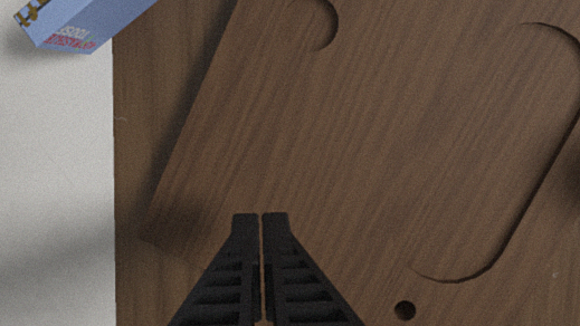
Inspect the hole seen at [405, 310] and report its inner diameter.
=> About 1cm
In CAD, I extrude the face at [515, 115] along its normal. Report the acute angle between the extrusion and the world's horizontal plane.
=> About 90 degrees
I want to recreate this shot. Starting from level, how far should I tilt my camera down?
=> About 79 degrees
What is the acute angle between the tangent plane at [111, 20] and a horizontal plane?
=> About 90 degrees
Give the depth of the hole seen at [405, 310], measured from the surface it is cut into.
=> About 1cm
